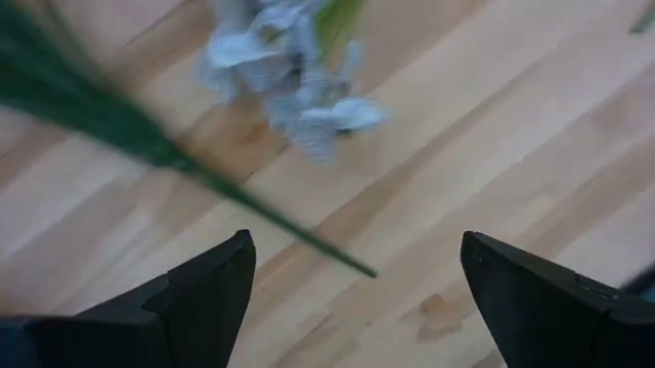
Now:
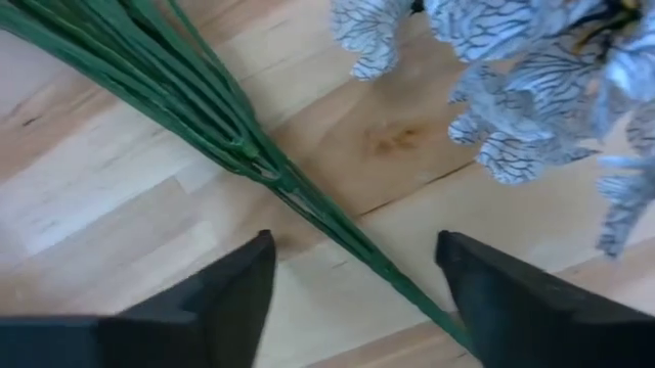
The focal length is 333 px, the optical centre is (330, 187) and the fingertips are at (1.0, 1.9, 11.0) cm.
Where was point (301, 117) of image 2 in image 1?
[196, 126]
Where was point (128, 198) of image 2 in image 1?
[81, 201]
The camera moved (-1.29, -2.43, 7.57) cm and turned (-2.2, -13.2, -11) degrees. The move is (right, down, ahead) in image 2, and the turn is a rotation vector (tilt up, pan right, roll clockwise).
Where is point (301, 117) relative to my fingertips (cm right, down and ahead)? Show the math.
In image 1: (196, 126)
Lens distortion: small
Without the rotation = (196, 126) rotated by (2.2, 13.2, 11) degrees = (292, 100)
Shift in y = 100 - 117 = -17 px
Pixels from centre = 100 - 187 = -87 px
Depth = (focal length * move down - pixels from centre * move ahead) / shift = (333 * (-2.43) - (-87) * 7.57) / (-17) = (-809.19 - (-658.59)) / (-17) = -150.6 / (-17) = 8.9 cm
Right of the camera = (x - centre x) * depth / focal length = (301 - 330) * 8.9 / 333 = -0.8 cm
Down from the camera = (y - centre y) * depth / focal length = (117 - 187) * 8.9 / 333 = -1.9 cm
From the fingertips = (right, down, depth) - fingertips = (-0.8, -1.9, 8.9) - (1.0, 1.9, 11.0) = (-1.8, -3.8, -2.1) cm
Between the fingers? no
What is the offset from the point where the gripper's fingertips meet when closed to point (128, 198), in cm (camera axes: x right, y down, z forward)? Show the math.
In image 1: (81, 201)
Lens distortion: small
Without the rotation = (81, 201) rotated by (2.2, 13.2, 11) degrees = (187, 152)
Shift in x = 187 - 128 = 59 px
Pixels from centre = 187 - 330 = -143 px
Depth = (focal length * move right - pixels from centre * move ahead) / shift = (333 * (-1.29) - (-143) * 7.57) / 59 = (-429.57 - (-1082.51)) / 59 = 652.94 / 59 = 11.1 cm
Right of the camera = (x - centre x) * depth / focal length = (128 - 330) * 11.1 / 333 = -6.7 cm
Down from the camera = (y - centre y) * depth / focal length = (198 - 187) * 11.1 / 333 = 0.4 cm
From the fingertips = (right, down, depth) - fingertips = (-6.7, 0.4, 11.1) - (1.0, 1.9, 11.0) = (-7.7, -1.5, 0.1) cm
Between the fingers? no
